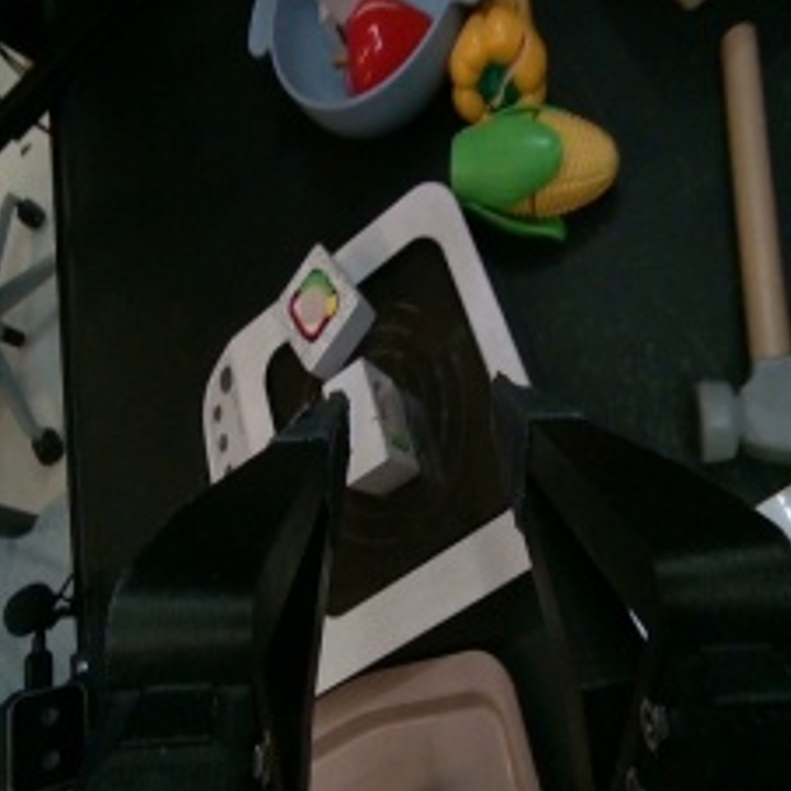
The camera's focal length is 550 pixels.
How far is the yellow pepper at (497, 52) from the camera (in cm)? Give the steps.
Physical span ≈ 4.6 cm
Edge pixels: (451, 66), (542, 40)
Span in pixels = √((542 − 451)² + (66 − 40)²) = 95 px
Distance = focal length × physical span / span in pixels = 550 × 4.6 / 95 = 26.6 cm
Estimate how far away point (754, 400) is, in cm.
21.1
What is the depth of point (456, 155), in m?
0.273
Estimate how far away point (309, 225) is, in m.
0.351
